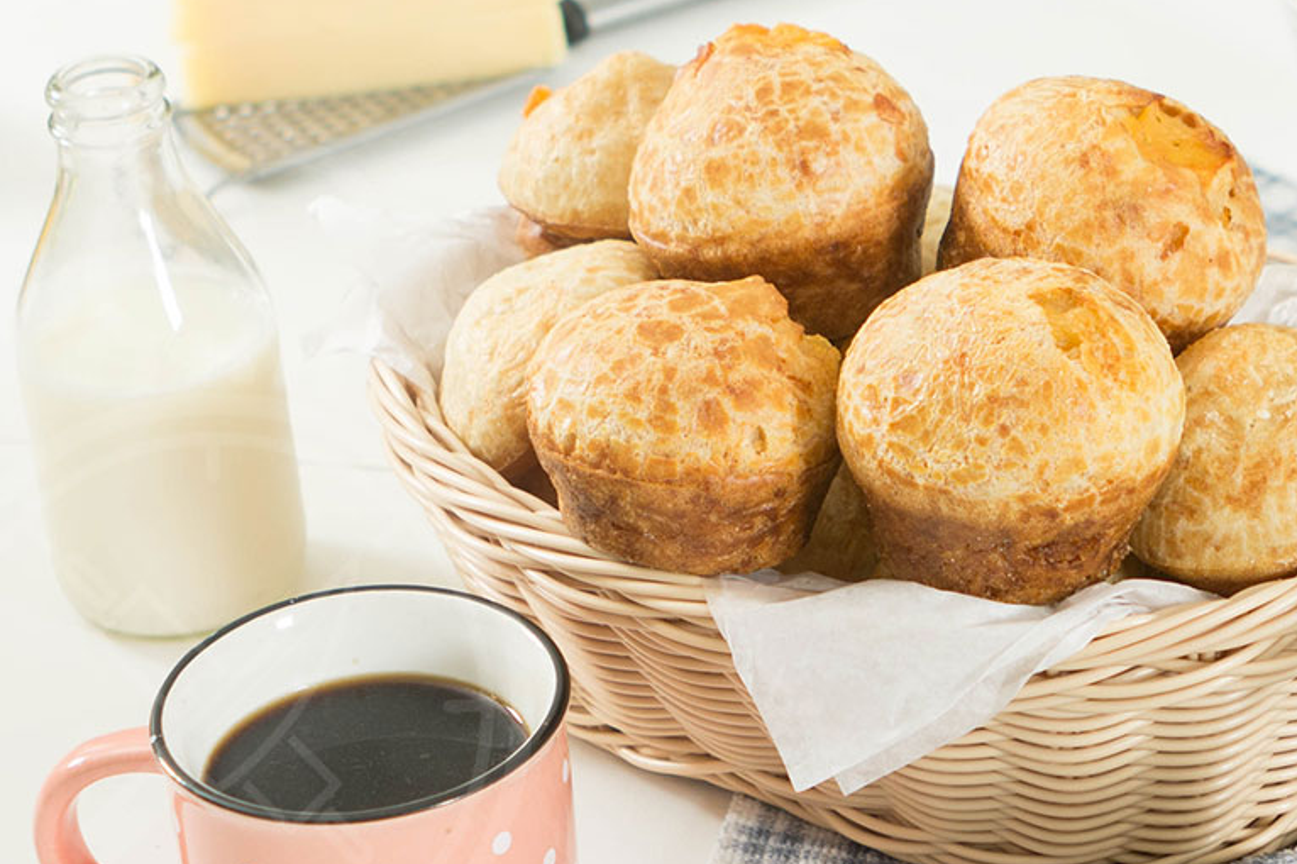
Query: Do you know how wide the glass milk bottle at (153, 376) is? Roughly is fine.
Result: 63 millimeters
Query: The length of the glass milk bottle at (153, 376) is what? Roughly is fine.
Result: 145 millimeters
